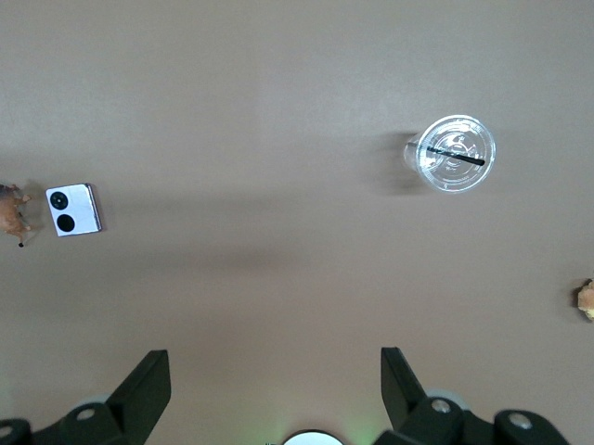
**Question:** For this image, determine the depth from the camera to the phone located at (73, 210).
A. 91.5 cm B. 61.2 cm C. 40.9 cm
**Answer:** B

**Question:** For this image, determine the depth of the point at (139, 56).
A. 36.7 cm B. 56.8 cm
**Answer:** B

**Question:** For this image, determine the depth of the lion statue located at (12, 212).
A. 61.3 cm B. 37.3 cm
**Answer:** A

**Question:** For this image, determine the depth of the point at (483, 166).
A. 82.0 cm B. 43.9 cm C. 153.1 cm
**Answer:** B

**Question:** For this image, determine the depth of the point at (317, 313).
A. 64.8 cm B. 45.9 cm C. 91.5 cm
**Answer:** A

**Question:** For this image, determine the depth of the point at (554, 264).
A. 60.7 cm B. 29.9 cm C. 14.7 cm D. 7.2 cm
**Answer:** A

